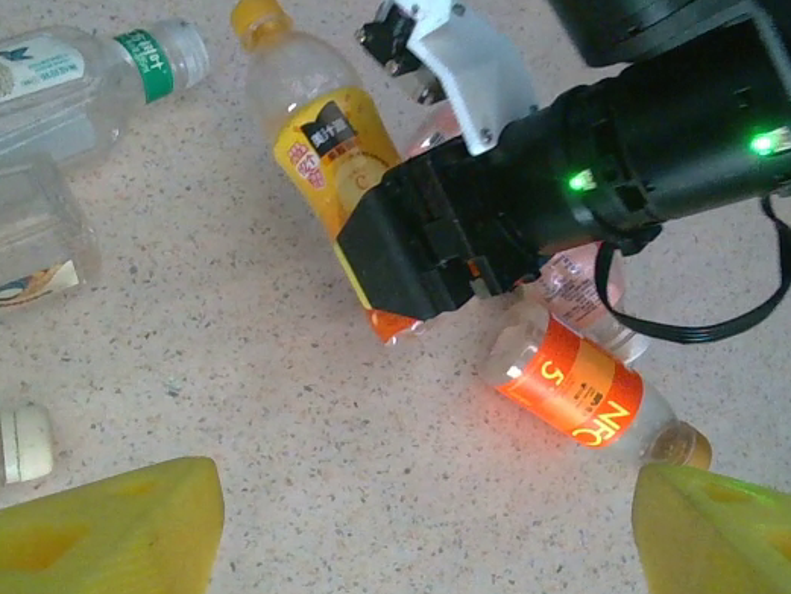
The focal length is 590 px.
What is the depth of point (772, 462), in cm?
44.8
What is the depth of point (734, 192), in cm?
18.3
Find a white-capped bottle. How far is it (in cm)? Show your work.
Position in the image: (58, 90)
Edges: (59, 26), (75, 164)
Span in pixels = √((75 - 59)² + (164 - 26)²) = 139 px
True span ≈ 7.3 cm
Distance from the camera = focal length · true span / span in pixels = 590 · 7.3 / 139 = 31.0 cm
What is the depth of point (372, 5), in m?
0.489
